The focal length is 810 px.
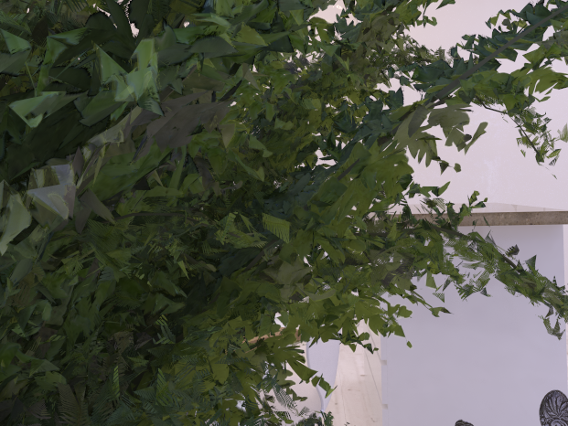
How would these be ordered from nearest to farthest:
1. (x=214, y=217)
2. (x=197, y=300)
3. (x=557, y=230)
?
(x=197, y=300), (x=214, y=217), (x=557, y=230)

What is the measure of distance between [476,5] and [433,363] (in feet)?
12.9

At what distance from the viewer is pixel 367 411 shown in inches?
135

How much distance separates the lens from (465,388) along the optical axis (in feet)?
9.55

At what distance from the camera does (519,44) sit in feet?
0.70

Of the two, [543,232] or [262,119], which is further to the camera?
[543,232]

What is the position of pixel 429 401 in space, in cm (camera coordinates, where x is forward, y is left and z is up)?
(292, -52, -67)

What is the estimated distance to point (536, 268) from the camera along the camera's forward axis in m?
2.89

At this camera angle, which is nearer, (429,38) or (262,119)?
(262,119)

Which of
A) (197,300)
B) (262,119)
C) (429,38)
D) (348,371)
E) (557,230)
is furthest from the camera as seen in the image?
(429,38)

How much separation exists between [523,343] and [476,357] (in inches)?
6.8

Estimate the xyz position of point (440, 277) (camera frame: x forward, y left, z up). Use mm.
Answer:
(2899, -556, -228)

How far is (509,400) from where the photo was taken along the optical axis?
2907 mm

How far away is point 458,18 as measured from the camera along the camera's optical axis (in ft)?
20.1

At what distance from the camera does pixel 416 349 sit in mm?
2911

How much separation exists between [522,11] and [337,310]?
102 mm

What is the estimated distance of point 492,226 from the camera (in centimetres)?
289

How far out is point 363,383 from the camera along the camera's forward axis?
3896 mm

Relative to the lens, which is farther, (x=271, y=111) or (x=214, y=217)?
(x=214, y=217)

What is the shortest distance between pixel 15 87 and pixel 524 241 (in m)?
2.83

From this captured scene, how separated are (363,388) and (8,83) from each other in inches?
146

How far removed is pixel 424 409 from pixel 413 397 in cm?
6

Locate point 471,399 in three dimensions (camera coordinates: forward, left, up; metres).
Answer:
(2.91, -0.66, -0.66)
